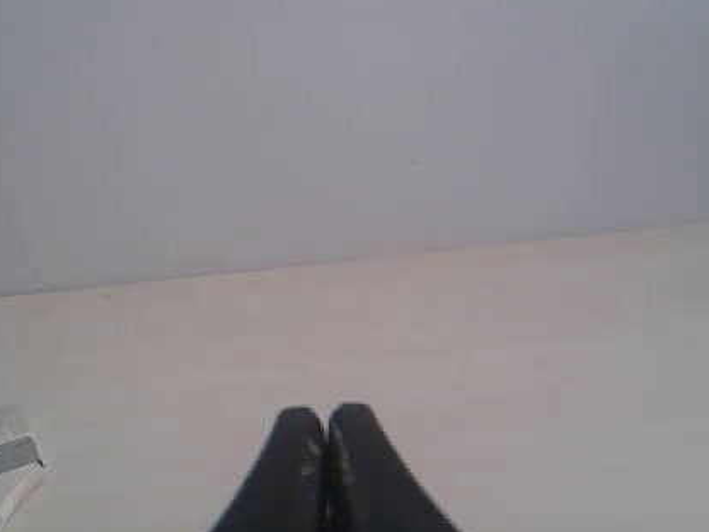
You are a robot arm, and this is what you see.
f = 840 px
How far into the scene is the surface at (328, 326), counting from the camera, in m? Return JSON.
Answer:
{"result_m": 0.606}
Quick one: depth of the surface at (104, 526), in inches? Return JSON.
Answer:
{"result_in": 17.0}
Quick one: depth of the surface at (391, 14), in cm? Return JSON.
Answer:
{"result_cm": 61.6}
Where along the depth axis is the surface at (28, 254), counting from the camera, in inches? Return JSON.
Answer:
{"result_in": 26.8}
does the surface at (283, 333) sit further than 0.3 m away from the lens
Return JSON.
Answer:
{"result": true}
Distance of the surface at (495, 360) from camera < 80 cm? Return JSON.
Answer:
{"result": true}
